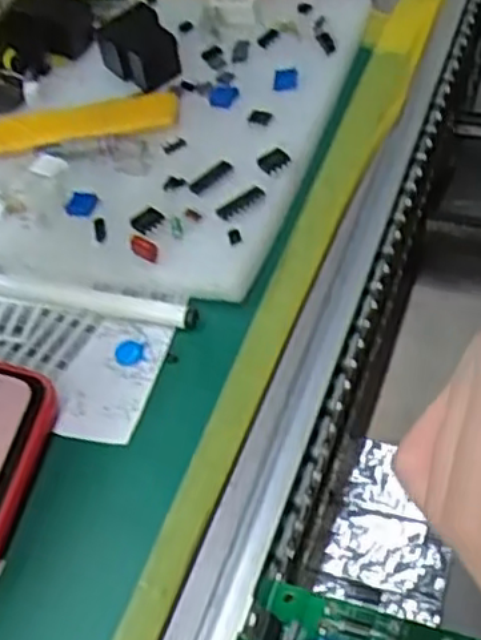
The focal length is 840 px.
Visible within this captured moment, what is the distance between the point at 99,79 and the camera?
39.4 cm

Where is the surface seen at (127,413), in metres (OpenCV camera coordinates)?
(-0.038, 0.032, 0.282)

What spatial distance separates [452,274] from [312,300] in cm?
15.3

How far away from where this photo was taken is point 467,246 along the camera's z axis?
16.64 inches

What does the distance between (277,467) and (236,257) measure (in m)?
0.079

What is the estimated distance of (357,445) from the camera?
1.229 feet

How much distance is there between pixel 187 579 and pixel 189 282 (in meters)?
0.109

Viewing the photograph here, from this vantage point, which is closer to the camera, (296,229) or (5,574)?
(5,574)

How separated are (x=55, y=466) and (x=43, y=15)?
22.5 centimetres

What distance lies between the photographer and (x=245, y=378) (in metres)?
0.279

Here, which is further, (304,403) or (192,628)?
(304,403)

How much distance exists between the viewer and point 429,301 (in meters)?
0.435

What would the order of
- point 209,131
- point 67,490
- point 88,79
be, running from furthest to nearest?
1. point 88,79
2. point 209,131
3. point 67,490

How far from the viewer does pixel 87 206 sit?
13.02 inches

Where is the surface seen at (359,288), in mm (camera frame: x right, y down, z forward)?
(45, -12, 317)

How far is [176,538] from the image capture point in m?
0.244

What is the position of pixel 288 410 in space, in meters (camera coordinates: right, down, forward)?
(0.016, 0.030, 0.280)

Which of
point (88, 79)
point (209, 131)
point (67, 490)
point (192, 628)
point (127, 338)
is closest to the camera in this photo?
point (192, 628)

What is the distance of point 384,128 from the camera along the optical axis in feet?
1.152

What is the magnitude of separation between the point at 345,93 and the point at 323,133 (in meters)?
0.028

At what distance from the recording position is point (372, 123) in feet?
1.149
